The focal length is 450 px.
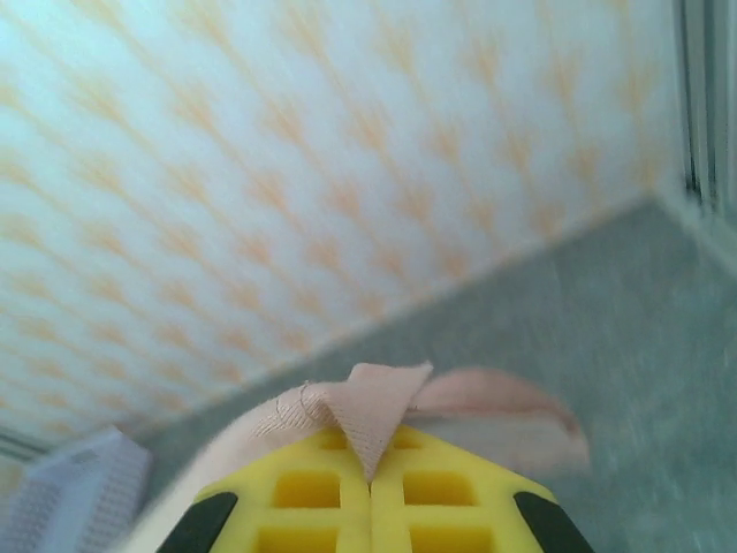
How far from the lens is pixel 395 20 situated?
43.8cm

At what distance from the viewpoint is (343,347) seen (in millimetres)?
717

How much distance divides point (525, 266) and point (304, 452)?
23.76 inches

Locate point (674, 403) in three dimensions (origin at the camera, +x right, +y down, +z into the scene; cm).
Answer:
(29.6, 12.9, 43.8)

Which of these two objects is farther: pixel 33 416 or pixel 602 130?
pixel 33 416

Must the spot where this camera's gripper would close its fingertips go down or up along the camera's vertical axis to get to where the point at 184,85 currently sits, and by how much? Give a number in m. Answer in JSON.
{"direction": "up", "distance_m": 0.227}

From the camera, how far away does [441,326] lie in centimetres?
64.3

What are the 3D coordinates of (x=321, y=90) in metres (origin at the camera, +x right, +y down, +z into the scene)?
(-0.055, -0.194, 0.477)

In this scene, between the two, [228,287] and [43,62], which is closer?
[43,62]

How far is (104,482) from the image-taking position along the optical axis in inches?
27.14

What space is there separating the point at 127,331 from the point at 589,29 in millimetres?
726

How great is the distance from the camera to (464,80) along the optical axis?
0.486 meters

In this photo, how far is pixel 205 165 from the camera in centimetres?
51.9

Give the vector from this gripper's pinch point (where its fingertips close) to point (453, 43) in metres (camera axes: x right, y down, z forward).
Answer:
(0.082, -0.271, 0.366)

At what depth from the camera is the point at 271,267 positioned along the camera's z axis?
0.633 metres

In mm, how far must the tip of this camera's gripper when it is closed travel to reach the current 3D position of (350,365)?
602

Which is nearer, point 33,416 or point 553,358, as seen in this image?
point 553,358

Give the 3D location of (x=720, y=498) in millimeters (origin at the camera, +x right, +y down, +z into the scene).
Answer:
(294, 191, 379)

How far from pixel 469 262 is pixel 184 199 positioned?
39.7cm

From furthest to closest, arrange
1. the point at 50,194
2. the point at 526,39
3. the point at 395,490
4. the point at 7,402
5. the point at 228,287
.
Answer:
the point at 7,402 > the point at 228,287 > the point at 50,194 > the point at 526,39 > the point at 395,490

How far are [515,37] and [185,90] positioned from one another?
1.129 feet

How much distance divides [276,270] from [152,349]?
26.5 centimetres

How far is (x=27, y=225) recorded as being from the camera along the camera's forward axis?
0.544 m

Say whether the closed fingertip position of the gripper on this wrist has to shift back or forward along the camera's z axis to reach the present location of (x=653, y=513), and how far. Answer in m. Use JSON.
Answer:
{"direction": "forward", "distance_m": 0.302}

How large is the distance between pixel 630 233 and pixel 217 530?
0.639m

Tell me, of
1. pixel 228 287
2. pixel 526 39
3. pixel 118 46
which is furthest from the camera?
pixel 228 287

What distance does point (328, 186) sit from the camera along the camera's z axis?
21.87 inches
